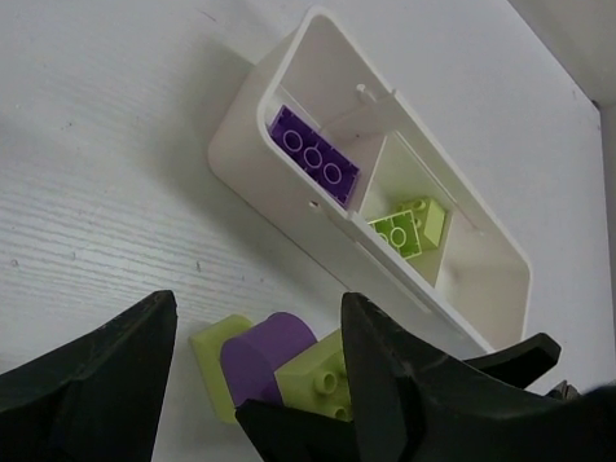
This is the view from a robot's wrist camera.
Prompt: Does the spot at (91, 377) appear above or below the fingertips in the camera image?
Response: The spot at (91, 377) appears below the fingertips in the camera image.

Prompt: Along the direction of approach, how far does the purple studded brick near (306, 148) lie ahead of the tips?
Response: Still 16.1 cm.

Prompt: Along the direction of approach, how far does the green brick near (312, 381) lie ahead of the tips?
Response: Still 0.7 cm.

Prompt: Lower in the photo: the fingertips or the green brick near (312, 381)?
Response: In the photo, the green brick near (312, 381) appears lower than the fingertips.

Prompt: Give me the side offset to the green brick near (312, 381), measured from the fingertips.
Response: 1.7 cm to the right, approximately.

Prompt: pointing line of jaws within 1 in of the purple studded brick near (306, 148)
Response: No

